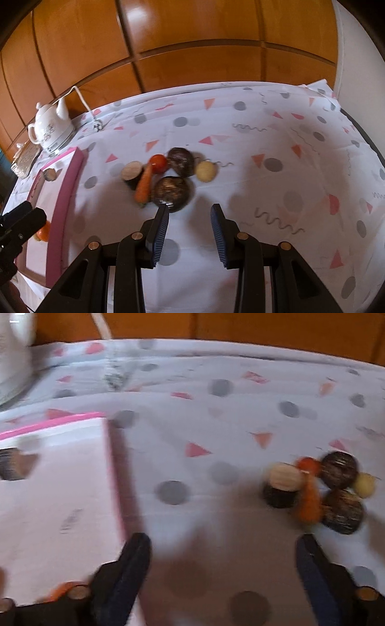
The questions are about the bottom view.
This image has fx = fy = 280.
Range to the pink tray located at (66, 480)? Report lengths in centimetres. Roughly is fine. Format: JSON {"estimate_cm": 25}
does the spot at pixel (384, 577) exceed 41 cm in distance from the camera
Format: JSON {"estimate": false}
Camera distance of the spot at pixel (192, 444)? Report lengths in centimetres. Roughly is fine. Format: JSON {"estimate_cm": 29}
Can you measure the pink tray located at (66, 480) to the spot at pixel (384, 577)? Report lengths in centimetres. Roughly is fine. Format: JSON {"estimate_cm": 31}
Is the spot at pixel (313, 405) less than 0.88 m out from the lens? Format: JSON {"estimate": true}
